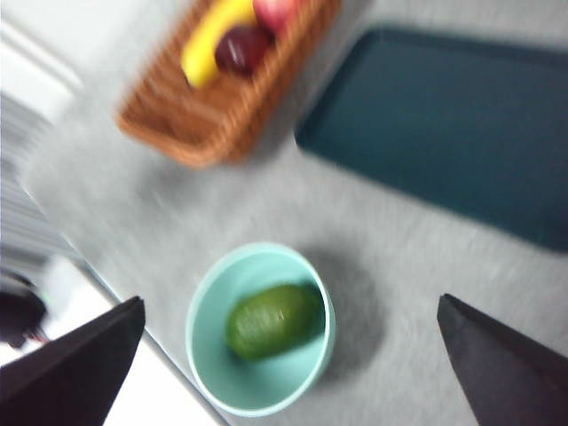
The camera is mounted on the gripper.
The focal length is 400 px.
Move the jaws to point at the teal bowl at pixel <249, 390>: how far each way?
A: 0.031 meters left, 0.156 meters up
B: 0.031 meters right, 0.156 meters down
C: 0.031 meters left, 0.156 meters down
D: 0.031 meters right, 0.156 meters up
C
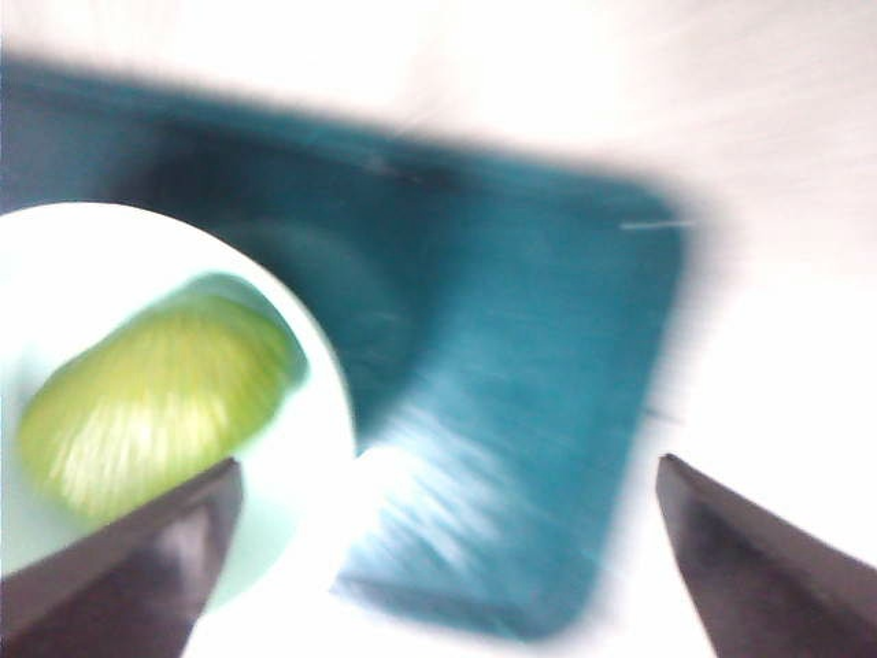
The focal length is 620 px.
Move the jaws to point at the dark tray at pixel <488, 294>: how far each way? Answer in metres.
0.011 meters right, 0.012 meters up.
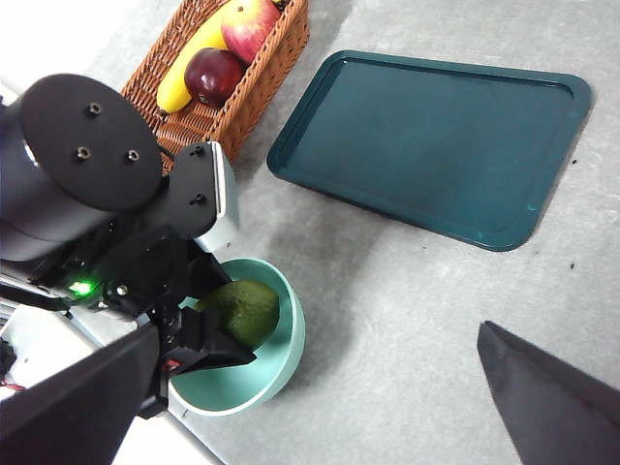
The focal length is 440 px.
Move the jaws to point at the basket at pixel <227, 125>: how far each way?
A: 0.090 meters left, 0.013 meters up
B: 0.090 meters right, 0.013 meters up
A
